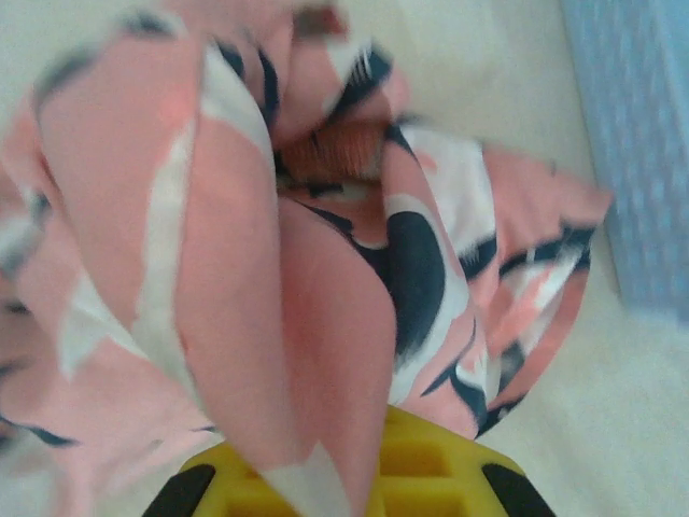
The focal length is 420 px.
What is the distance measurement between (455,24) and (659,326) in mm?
219

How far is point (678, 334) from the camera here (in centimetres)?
23.5

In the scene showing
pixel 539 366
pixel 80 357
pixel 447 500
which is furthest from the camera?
pixel 539 366

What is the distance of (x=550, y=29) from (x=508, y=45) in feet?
0.092

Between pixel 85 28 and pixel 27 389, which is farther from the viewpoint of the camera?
pixel 85 28

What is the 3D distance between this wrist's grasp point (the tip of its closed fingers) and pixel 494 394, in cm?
14.9

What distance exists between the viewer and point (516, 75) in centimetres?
26.1

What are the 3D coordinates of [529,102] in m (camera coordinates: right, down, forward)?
(0.117, -0.097, 0.258)

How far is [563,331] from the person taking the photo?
22.5 centimetres

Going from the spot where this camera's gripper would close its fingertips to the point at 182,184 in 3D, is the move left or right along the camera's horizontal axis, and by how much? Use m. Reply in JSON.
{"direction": "left", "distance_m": 0.031}

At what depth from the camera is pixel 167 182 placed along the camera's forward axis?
80mm

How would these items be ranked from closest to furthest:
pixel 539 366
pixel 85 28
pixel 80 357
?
pixel 80 357
pixel 539 366
pixel 85 28

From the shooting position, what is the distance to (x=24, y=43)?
0.290 metres

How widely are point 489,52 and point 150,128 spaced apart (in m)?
0.246

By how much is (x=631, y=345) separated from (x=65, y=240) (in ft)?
0.916

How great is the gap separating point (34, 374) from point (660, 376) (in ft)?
0.973

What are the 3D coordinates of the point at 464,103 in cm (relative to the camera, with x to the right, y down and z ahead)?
(7.8, -9.7, 26.1)

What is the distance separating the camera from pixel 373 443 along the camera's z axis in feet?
0.223

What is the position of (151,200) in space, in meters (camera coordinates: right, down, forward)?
(-0.036, -0.011, 0.081)

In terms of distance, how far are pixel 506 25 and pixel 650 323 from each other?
0.200 m

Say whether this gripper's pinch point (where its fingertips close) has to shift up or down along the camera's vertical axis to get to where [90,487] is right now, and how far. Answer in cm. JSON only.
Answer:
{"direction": "down", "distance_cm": 5.0}

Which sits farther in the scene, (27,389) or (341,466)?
(27,389)

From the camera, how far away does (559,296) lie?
22.3cm

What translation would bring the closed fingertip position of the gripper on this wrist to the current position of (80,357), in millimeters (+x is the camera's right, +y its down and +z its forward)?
(-86, -3, 44)

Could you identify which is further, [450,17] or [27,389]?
[450,17]

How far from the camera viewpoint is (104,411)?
142mm

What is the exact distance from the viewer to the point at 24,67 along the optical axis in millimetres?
288
